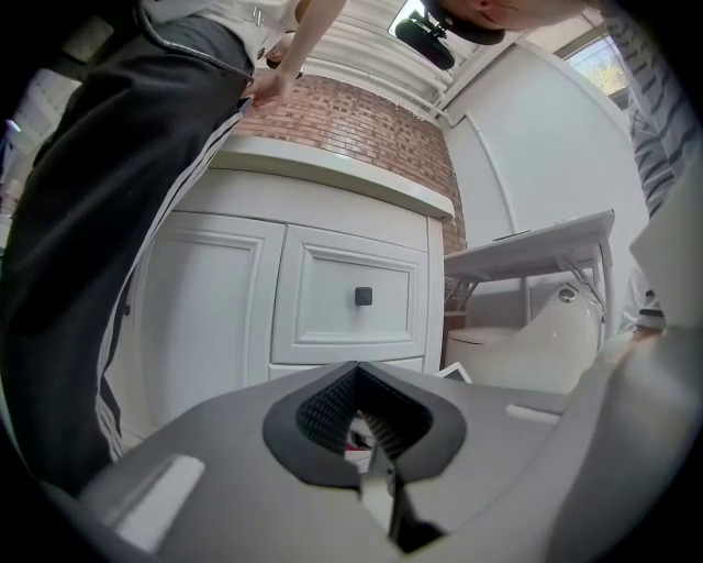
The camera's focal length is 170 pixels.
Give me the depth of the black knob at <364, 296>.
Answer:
The depth is 27.4 cm.
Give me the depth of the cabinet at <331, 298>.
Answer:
The depth is 27.5 cm.
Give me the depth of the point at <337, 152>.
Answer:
The depth is 86.5 cm.
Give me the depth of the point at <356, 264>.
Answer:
The depth is 29.6 cm.
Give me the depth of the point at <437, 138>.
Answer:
The depth is 126.8 cm.
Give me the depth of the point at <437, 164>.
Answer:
The depth is 116.4 cm.
